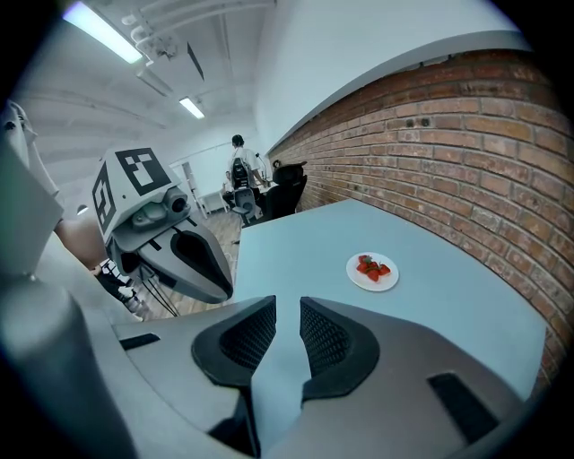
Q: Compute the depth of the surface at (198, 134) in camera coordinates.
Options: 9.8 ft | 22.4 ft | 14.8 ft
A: 9.8 ft
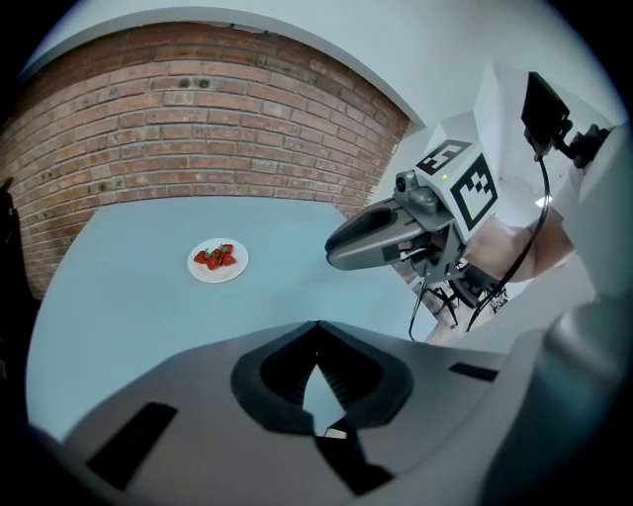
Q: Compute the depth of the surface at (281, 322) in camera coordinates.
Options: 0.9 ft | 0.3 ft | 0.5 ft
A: 0.9 ft
